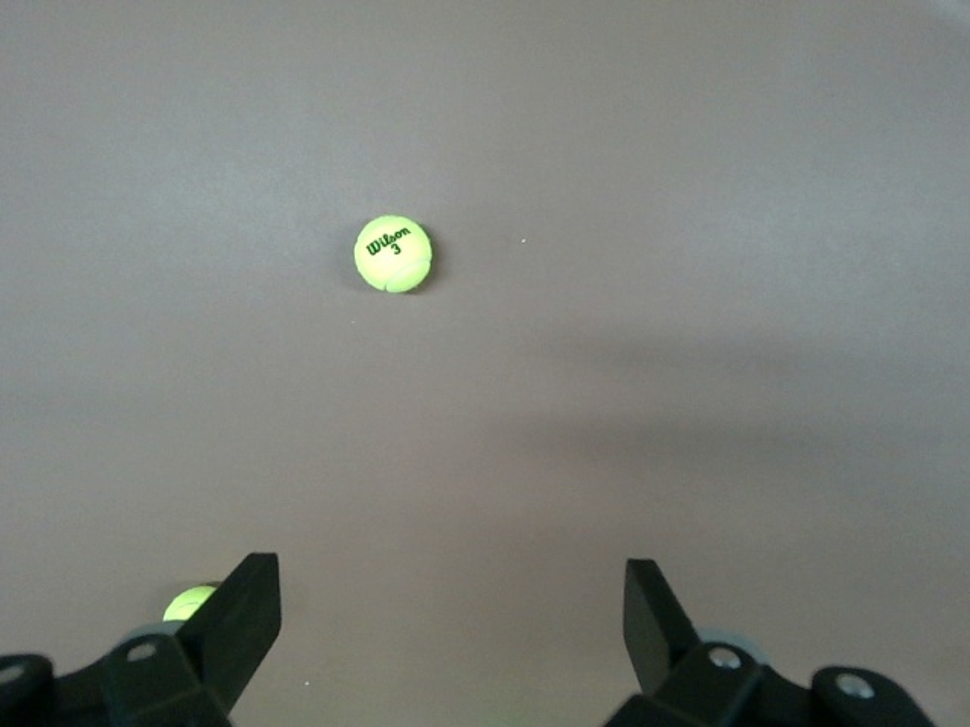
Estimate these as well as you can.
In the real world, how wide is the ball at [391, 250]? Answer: 6.6 cm
